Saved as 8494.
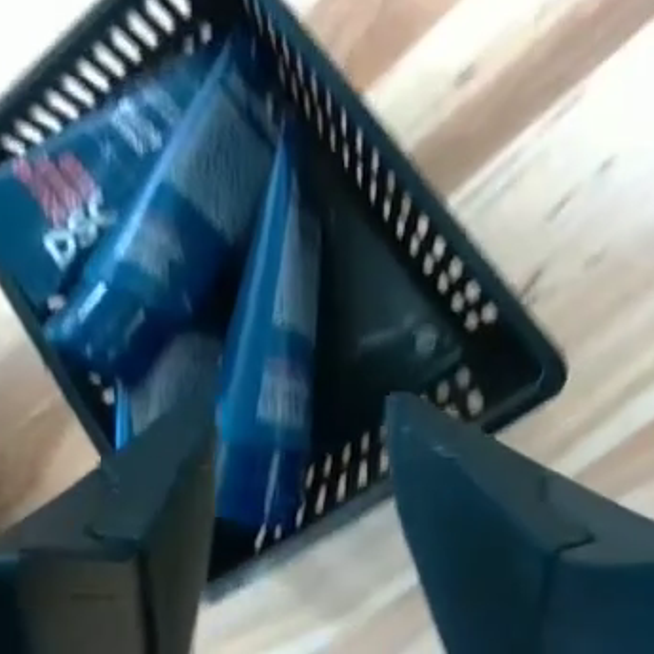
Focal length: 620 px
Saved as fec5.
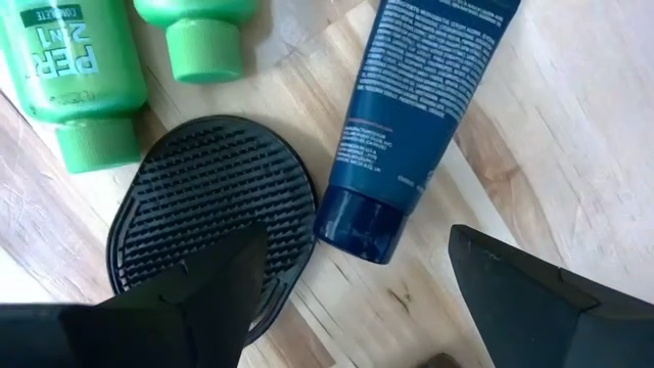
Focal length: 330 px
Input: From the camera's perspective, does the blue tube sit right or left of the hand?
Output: right
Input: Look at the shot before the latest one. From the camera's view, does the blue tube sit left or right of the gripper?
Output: left
